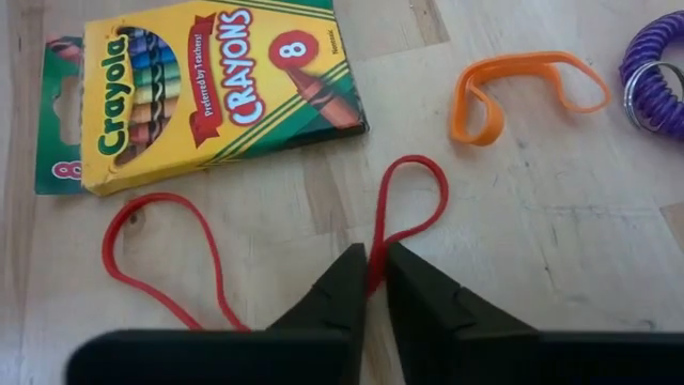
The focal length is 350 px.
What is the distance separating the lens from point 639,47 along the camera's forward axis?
12.4 centimetres

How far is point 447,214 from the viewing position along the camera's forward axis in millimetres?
117

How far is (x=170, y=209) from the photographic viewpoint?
0.399ft

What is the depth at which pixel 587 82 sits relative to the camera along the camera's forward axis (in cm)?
12.7

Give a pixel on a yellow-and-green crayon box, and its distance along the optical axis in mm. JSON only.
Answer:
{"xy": [203, 87], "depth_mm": 122}

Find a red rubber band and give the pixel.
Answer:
[410, 203]

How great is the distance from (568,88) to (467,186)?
0.181 feet

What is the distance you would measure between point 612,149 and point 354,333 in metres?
0.117

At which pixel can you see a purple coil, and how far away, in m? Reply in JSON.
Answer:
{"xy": [654, 79], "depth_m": 0.118}

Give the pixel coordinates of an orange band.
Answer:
(515,66)

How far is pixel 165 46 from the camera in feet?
0.420

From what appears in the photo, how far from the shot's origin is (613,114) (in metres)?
0.123

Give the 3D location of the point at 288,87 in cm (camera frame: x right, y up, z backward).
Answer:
(-2.0, 3.8, -12.0)

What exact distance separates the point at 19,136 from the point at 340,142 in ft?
0.408

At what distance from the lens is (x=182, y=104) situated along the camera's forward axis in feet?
0.396

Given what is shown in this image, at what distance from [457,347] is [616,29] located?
0.146 m

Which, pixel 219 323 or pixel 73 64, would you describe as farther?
pixel 73 64

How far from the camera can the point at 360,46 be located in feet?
0.447

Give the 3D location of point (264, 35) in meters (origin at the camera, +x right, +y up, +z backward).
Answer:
(-0.030, 0.059, -0.127)
